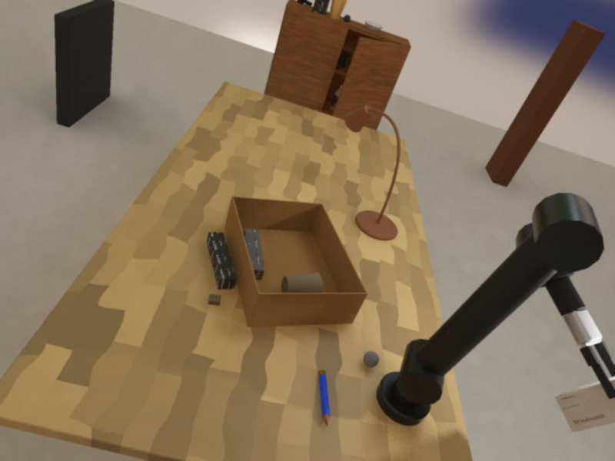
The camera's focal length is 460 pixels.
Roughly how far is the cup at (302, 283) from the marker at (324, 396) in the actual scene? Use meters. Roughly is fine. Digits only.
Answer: 0.3
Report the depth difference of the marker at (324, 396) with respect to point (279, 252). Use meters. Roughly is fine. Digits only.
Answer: -0.4
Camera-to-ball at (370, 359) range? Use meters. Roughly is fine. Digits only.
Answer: 1.2
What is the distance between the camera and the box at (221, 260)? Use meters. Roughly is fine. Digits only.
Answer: 1.3
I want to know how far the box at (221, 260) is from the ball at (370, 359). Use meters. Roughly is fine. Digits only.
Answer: 0.5
